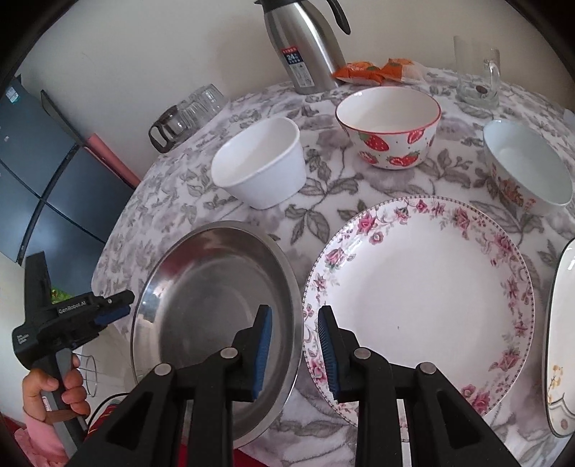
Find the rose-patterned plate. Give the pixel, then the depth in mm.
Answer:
[421, 302], 141 mm

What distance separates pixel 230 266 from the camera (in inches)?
9.15

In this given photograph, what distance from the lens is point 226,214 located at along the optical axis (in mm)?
282

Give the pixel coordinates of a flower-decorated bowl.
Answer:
(528, 169)

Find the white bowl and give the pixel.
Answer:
[259, 169]

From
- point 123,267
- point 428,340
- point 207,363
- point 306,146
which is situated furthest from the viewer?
point 123,267

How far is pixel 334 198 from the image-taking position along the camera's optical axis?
0.221 meters

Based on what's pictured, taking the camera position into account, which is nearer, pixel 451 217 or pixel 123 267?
pixel 451 217

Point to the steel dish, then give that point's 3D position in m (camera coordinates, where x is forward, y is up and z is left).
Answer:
(216, 305), at (0.219, -0.055, 0.079)

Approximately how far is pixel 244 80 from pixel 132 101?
0.601m

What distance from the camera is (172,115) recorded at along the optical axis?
0.480 meters

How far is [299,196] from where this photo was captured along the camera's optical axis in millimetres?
243

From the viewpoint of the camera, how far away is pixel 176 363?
0.204 meters

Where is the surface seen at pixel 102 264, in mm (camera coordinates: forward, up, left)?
(450, -32, 529)

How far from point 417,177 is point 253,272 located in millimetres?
194

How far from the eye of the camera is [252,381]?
0.070 metres

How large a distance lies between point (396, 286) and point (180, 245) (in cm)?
23.6

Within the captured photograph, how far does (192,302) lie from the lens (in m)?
0.234

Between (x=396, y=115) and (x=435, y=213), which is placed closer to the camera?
(x=435, y=213)

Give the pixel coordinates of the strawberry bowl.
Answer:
(390, 129)

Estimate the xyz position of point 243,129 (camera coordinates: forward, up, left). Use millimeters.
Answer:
(399, 259, 100)

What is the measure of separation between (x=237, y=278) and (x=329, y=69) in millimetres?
413
